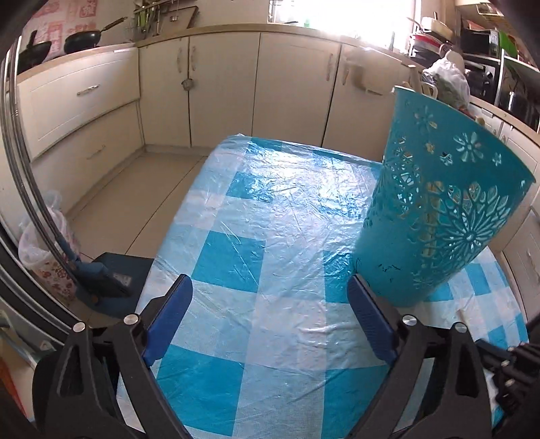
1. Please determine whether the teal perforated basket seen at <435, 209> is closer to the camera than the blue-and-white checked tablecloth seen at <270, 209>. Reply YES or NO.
YES
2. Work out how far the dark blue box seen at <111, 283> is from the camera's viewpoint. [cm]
34.9 centimeters
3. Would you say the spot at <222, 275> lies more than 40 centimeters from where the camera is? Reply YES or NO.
NO
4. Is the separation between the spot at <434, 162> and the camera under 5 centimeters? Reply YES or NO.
NO
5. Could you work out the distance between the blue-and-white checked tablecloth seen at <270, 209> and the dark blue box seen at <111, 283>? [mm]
403 millimeters
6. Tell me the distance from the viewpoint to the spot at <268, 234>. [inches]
7.9 inches
